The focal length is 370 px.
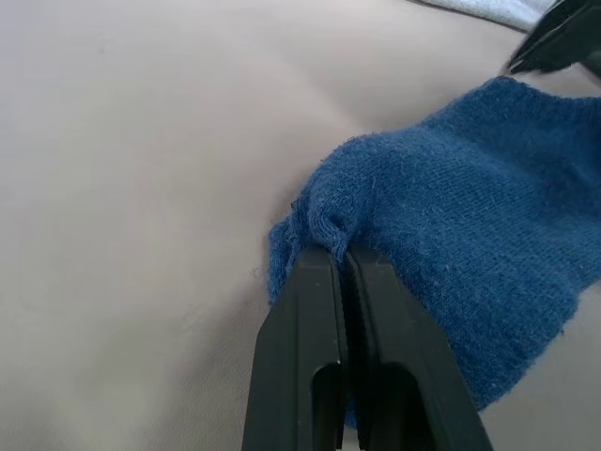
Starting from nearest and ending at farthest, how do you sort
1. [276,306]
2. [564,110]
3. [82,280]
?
[276,306] < [82,280] < [564,110]

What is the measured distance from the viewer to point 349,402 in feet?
0.23

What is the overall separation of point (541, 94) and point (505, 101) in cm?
1.6

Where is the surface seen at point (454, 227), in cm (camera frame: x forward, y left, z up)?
(10.6, -4.4, 0.0)

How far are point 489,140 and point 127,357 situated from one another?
143mm

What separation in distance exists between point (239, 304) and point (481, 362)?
2.41 inches

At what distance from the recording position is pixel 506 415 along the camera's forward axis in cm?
8.8

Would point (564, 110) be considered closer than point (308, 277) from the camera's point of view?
No

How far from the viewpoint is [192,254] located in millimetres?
105

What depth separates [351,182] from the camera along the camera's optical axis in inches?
4.10

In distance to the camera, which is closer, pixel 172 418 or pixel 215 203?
pixel 172 418

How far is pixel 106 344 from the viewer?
3.46 inches

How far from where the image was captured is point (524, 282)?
0.324 feet

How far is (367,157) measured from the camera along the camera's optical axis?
11.0 centimetres

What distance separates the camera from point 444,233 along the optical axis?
0.10 m

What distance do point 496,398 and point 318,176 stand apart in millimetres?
73

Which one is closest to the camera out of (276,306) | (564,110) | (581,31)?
(276,306)

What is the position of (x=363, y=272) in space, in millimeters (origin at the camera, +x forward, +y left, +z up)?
(75, -13, -9)

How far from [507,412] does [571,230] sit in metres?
0.07

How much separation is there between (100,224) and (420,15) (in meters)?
0.22

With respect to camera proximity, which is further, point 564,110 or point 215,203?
point 564,110

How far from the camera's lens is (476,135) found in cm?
14.2

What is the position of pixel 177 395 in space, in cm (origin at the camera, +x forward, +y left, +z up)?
(8.5, 2.9, -3.8)
